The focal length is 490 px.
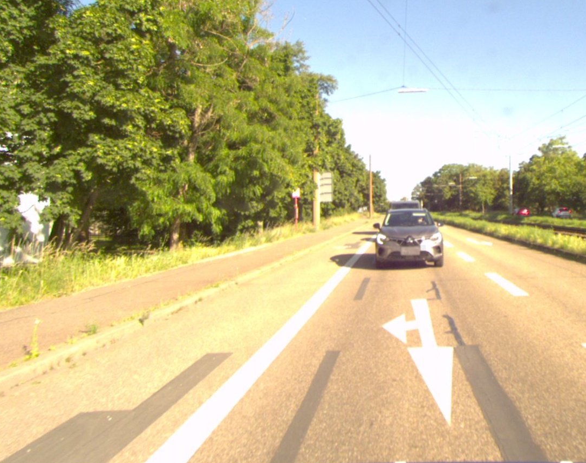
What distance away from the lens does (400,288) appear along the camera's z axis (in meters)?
10.3

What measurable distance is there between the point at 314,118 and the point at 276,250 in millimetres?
20654

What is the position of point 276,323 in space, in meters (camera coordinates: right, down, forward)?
(-0.16, 1.39, 7.76)

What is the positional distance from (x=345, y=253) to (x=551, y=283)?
388 inches

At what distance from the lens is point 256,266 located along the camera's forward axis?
1521 centimetres

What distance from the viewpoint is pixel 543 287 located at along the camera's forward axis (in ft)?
29.9

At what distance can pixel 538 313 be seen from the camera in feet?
23.0

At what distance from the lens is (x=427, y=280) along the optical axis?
36.4 ft

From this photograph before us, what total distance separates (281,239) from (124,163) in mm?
15105

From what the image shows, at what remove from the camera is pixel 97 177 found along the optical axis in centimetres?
1238

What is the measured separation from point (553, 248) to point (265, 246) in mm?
12977

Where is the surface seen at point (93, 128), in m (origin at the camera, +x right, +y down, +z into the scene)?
(-4.45, -2.45, 12.85)

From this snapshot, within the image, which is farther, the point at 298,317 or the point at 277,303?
the point at 277,303

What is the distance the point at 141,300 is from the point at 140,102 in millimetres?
5852

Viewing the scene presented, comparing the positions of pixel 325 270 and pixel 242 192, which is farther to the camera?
pixel 242 192

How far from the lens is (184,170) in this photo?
18610 mm

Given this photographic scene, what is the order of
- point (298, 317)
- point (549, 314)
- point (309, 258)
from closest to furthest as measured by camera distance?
point (549, 314), point (298, 317), point (309, 258)

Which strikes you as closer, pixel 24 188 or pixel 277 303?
pixel 277 303

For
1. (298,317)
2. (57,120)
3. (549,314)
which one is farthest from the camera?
(57,120)

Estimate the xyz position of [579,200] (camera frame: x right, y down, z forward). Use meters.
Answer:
(44.45, -4.68, 68.12)

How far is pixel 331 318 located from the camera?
783cm

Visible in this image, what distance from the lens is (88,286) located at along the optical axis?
11376mm

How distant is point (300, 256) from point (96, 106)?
8667 millimetres
